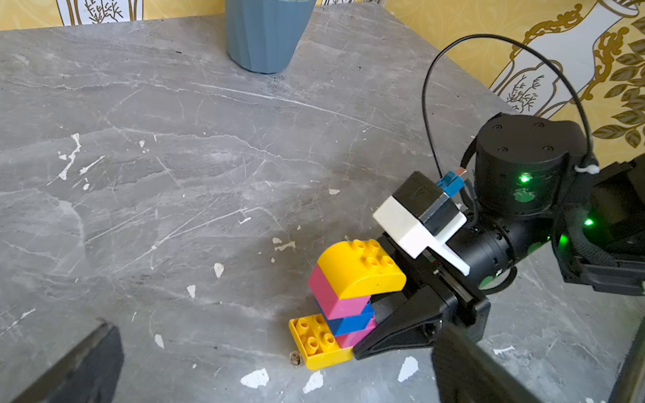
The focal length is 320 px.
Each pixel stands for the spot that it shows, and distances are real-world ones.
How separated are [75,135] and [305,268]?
0.940ft

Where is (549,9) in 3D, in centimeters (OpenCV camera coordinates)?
(42.6, -34.9, 65.4)

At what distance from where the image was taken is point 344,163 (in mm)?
441

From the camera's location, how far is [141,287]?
10.48 inches

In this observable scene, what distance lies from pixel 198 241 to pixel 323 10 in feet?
1.987

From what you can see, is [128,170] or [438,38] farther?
[438,38]

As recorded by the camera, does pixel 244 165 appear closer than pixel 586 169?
No

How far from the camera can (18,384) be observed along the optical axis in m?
0.206

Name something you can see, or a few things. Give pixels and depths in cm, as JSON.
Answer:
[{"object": "blue brick", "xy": [350, 322], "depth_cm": 25.4}, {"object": "yellow curved brick", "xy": [360, 268], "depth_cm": 22.3}]

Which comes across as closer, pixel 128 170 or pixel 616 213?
pixel 616 213

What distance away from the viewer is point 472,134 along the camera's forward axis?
59.2 cm

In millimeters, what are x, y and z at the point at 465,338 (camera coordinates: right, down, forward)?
(36, 32, 95)

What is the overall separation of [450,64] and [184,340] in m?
0.719

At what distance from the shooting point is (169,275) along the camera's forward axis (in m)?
0.281

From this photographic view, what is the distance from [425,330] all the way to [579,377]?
211mm

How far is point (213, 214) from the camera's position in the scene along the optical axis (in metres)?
0.328

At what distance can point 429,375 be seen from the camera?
0.326 metres

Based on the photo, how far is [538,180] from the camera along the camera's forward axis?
0.260 meters
